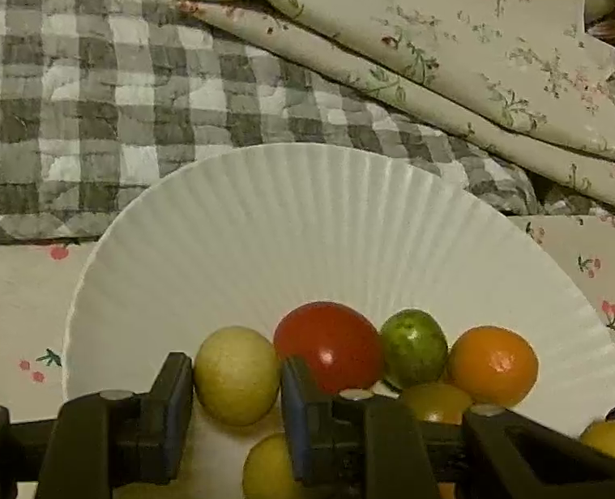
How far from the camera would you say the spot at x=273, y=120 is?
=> roughly 25.2 cm
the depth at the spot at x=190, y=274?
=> roughly 19.7 cm
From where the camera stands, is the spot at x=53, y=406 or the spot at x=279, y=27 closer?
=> the spot at x=53, y=406
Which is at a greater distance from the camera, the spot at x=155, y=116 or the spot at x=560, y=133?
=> the spot at x=560, y=133
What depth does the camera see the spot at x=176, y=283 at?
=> roughly 19.2 cm
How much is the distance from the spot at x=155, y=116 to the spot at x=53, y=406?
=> roughly 11.8 cm
